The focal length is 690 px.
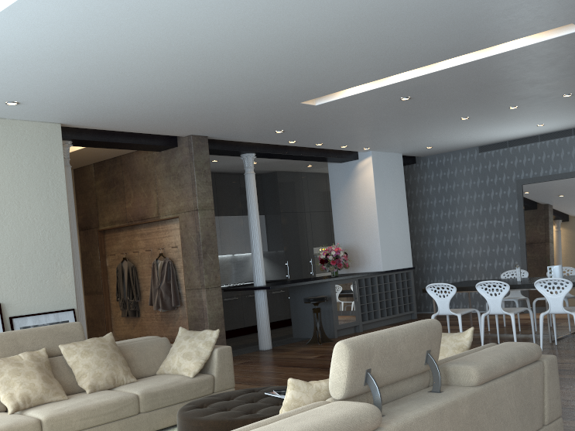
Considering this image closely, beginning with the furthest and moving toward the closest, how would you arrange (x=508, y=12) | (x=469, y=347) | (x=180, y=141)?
(x=180, y=141)
(x=508, y=12)
(x=469, y=347)

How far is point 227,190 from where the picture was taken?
12.8 meters

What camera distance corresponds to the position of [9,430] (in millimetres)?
4612

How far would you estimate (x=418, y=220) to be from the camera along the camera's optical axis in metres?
13.2

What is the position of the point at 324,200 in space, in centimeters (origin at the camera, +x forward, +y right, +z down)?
(1418, 77, -30)

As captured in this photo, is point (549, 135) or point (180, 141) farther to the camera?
point (549, 135)

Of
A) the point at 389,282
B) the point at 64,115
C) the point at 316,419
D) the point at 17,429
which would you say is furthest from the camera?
the point at 389,282

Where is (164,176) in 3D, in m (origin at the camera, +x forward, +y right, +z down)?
(9.29, -1.64, -0.52)

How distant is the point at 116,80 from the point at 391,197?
679cm

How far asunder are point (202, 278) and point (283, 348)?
6.33 ft

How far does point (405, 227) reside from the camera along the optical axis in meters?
12.2

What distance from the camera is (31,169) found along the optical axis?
7.29 metres

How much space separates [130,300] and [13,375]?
4789mm

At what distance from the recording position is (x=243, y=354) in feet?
31.9

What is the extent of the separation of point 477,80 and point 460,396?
4.73 metres

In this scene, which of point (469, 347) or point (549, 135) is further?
point (549, 135)

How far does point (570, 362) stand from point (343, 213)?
5884 mm

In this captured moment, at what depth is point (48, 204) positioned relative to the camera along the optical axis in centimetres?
738

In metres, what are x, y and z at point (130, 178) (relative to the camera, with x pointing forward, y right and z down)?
(9.83, -2.22, -0.52)

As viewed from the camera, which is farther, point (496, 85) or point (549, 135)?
point (549, 135)

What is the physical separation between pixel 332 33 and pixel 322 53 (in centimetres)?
48

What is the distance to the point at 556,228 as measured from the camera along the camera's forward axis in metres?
11.2

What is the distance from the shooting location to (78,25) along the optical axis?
4699 millimetres
